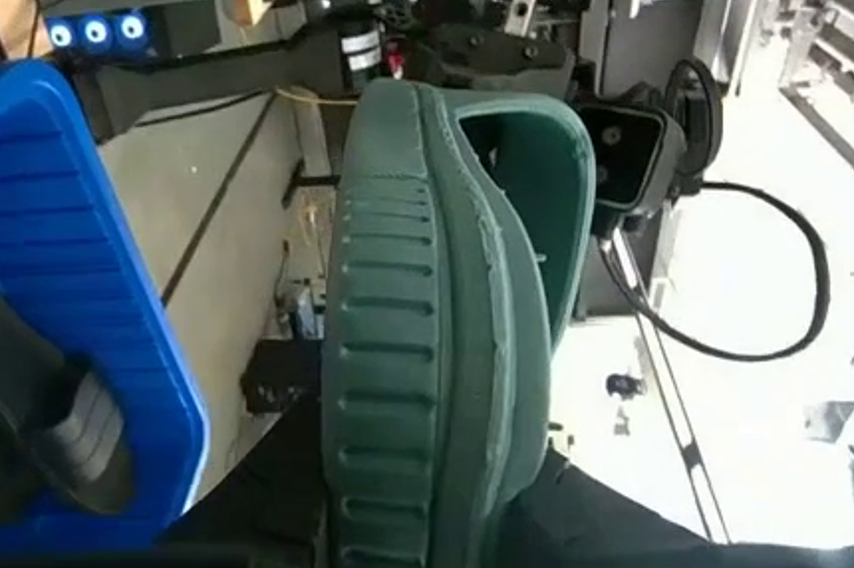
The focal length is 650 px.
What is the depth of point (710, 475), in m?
3.058
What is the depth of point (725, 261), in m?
3.395
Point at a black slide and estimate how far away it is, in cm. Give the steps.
Position in the image: (38, 394)
Endpoints: (3, 432), (74, 360)
Span in the image = √((74 - 3)² + (432 - 360)²) = 101 px
Physical span ≈ 9.5 cm
Depth = focal length × physical span / span in the image = 650 × 9.5 / 101 = 61.1 cm
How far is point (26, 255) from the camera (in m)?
0.558
